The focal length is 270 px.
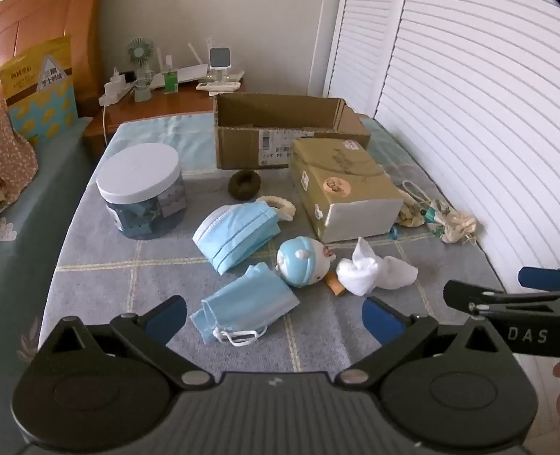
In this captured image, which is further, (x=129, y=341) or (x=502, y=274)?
(x=502, y=274)

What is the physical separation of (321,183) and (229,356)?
0.625 ft

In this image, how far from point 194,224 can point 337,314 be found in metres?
0.19

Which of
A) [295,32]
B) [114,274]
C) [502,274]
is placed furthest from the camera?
[295,32]

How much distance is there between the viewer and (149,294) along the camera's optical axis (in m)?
0.23

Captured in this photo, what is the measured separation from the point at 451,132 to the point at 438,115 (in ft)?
0.15

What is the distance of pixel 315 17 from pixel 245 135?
84.0cm

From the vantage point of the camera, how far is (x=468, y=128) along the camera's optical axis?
335mm

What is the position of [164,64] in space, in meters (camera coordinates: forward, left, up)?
(0.812, 0.431, 0.618)

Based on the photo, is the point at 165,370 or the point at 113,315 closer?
the point at 165,370

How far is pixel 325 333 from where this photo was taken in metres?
0.23

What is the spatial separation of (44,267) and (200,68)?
790 mm

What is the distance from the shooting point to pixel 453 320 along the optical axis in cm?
23.8

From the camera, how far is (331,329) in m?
0.23

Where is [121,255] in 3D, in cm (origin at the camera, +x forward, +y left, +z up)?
(26.1, 17.5, -3.0)

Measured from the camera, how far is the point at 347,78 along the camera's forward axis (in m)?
0.80

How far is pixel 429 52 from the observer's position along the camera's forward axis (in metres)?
0.38

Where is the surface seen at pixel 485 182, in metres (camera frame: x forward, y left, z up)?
(0.318, -0.313, 0.070)

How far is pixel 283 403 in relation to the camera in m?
0.05

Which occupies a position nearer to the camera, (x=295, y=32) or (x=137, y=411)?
(x=137, y=411)

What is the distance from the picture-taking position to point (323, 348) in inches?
8.49

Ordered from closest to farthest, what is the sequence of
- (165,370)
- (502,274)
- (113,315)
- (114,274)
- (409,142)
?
(165,370) → (113,315) → (114,274) → (502,274) → (409,142)

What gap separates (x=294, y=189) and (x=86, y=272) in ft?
0.92
